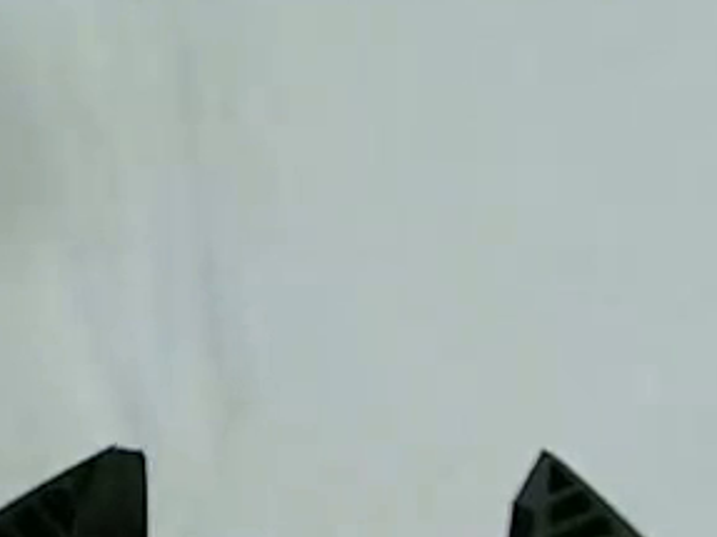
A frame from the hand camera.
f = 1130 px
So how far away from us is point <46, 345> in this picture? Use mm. It's about 210 millimetres away.
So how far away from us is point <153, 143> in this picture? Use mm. It's about 206 millimetres away.
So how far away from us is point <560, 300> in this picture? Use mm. It's about 214 millimetres away.
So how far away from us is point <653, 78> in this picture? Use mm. It's about 209 millimetres away.
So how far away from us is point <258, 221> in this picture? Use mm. It's about 209 millimetres away.
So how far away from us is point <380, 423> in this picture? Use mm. It's about 215 millimetres away.
